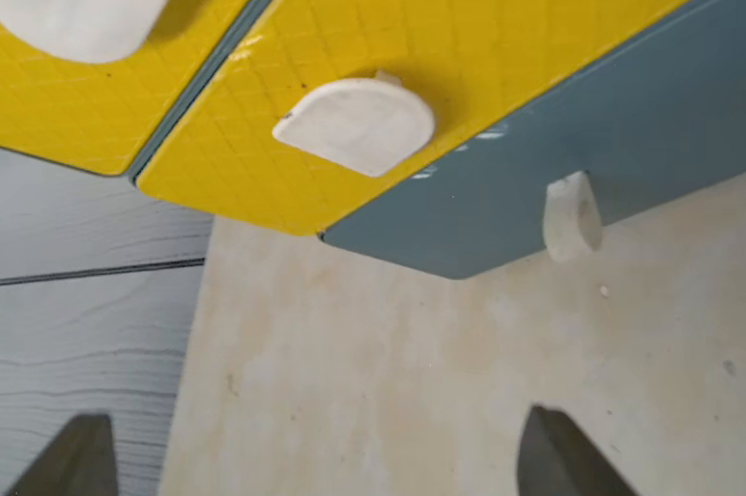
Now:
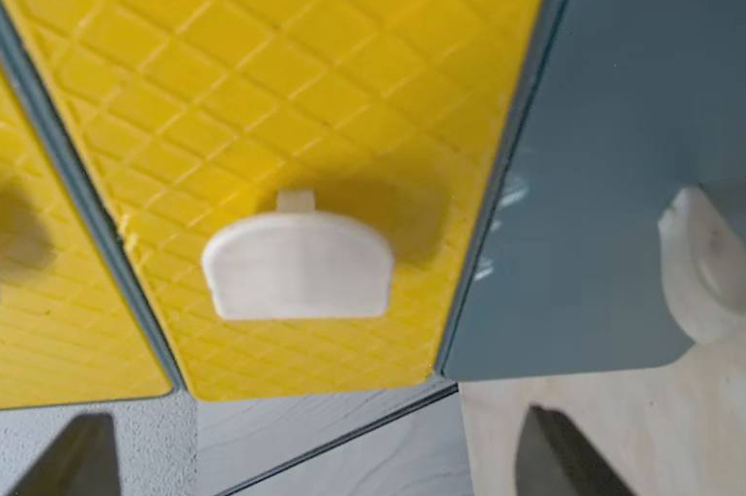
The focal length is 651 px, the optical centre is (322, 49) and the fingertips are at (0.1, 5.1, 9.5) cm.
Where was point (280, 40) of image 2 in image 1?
out of view
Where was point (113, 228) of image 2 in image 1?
[240, 39]
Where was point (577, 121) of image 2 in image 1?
[560, 110]
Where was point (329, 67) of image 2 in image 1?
[497, 14]
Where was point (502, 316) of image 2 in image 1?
[403, 209]
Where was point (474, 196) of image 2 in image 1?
[480, 125]
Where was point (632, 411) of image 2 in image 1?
[400, 306]
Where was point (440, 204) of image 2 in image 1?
[458, 121]
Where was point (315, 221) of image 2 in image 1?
[414, 101]
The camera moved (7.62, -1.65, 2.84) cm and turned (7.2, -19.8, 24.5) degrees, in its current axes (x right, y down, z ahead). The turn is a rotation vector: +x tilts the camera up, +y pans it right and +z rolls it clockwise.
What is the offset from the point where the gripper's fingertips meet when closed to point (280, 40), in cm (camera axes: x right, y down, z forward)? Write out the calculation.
Match in image 1: out of view, so can't triangulate
Depth ≈ 8.1 cm
Right of the camera = (x − centre x) × depth / focal length = (280 − 322) × 8.1 / 651 = -0.5 cm
Down from the camera = (y − centre y) × depth / focal length = (40 − 49) × 8.1 / 651 = -0.1 cm
Offset = (right, down, depth) − fingertips = (-0.5, -0.1, 8.1) − (0.1, 5.1, 9.5) = (-0.6, -5.2, -1.4) cm
Between the fingers? no
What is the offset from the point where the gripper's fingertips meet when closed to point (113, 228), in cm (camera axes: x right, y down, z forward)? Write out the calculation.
Match in image 1: (240, 39)
Lens distortion: small
Corrected for the turn = (240, 39) rotated by (-7.2, 19.8, -24.5) degrees = (482, 107)
Parallax in x = 482 − 113 = 369 px
Pixels from centre = 482 − 322 = 160 px
Depth = (focal length × move right − pixels from centre × move ahead) / parallax = (651 × 7.62 − 160 × 2.84) / 369 = (4960.62 − 454.4) / 369 = 4506.22 / 369 = 12.2 cm
Right of the camera ≈ -3.9 cm
Down from the camera ≈ 3.1 cm
Offset = (right, down, depth) − fingertips = (-3.9, 3.1, 12.2) − (0.1, 5.1, 9.5) = (-4.0, -2.0, 2.7) cm
Between the fingers? no
